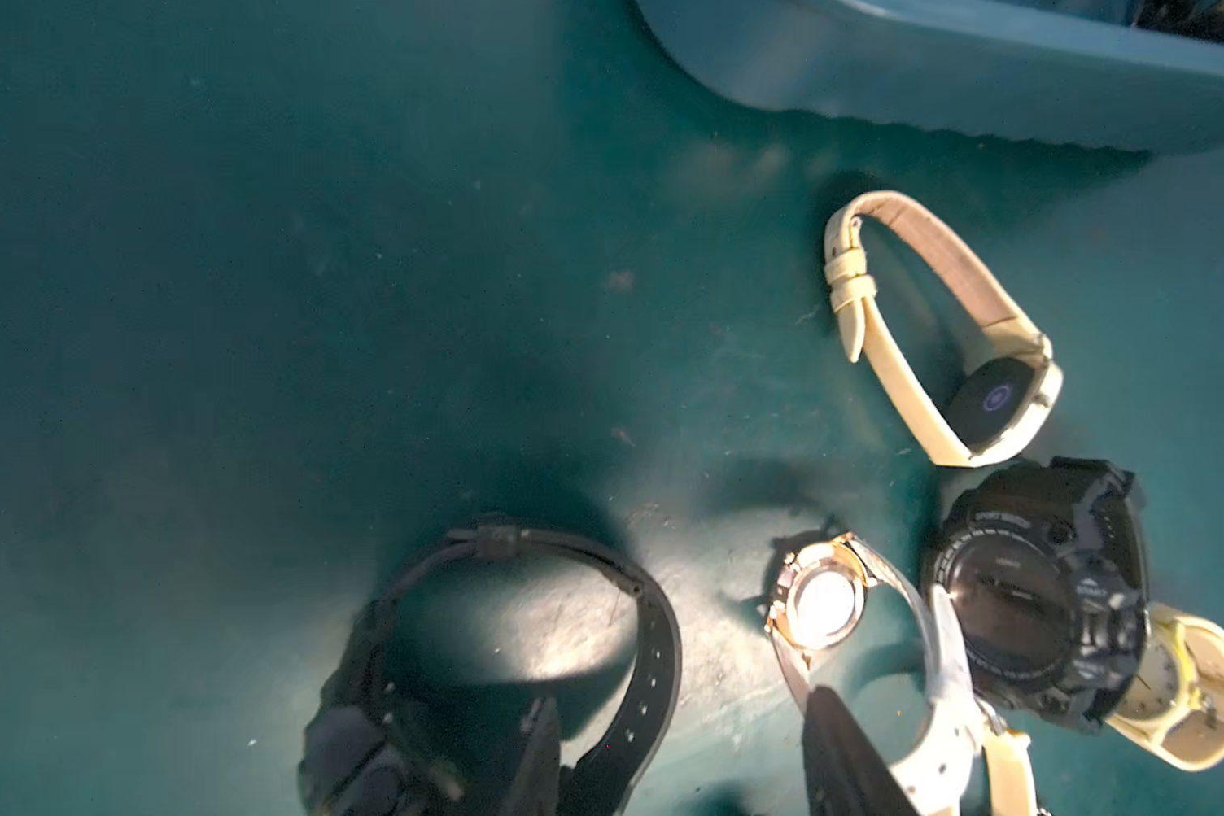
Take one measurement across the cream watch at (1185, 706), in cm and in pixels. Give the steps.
Physical size ≈ 4.8 cm
Endpoints: (1166, 761), (1216, 625)
Apparent size = √((1216 - 1166)² + (761 - 625)²) = 145 px
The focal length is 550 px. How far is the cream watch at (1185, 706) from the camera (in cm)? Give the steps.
Depth = focal length × physical size / apparent size = 550 × 4.8 / 145 = 18.2 cm
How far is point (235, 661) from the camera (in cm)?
13.1
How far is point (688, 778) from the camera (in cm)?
16.3
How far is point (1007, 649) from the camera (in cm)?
15.0
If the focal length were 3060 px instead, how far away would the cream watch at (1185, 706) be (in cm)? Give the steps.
Depth = focal length × physical size / apparent size = 3060 × 4.8 / 145 = 101.3 cm
